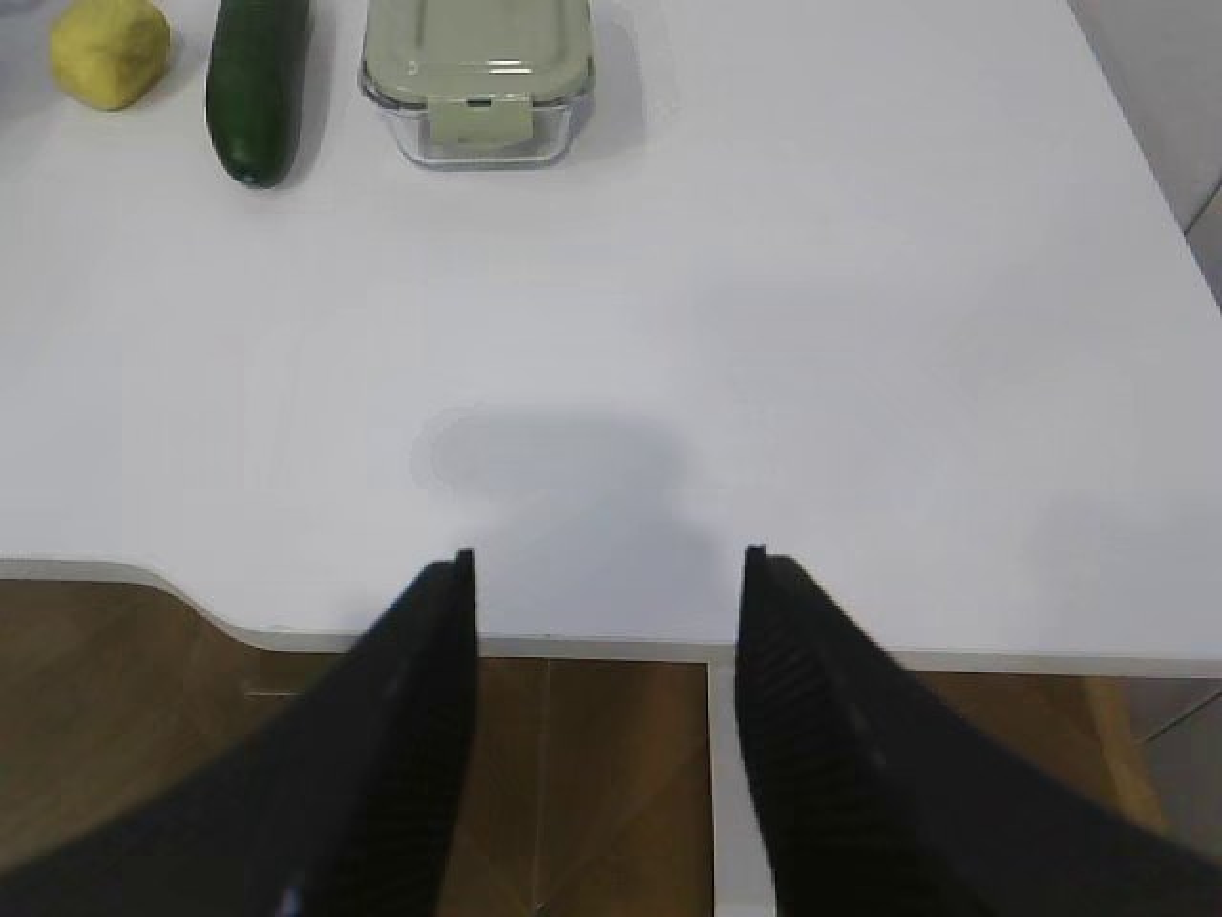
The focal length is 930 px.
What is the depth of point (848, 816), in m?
0.08
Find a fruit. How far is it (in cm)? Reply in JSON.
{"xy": [107, 46], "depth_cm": 45.4}
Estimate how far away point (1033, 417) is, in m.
0.39
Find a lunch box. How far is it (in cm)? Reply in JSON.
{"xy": [474, 79], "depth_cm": 41.4}
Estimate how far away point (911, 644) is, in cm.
32.9
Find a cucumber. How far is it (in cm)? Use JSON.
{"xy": [258, 81], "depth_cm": 44.6}
